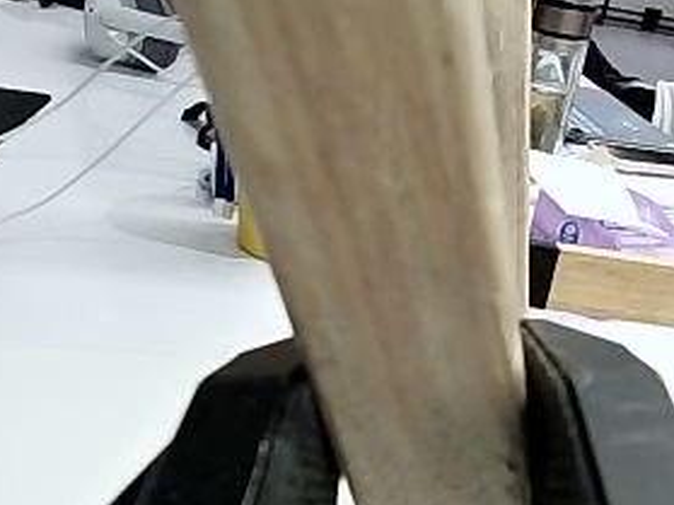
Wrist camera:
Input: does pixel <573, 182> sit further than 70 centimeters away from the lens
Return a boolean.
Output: false
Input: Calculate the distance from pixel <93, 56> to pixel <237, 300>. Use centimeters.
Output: approximately 64 centimeters
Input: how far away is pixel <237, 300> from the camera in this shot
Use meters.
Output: approximately 0.49 meters
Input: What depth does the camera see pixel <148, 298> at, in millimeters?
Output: approximately 478 millimeters
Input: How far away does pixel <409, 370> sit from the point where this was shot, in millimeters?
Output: approximately 77 millimeters
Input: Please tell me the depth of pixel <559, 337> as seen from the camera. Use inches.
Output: approximately 3 inches
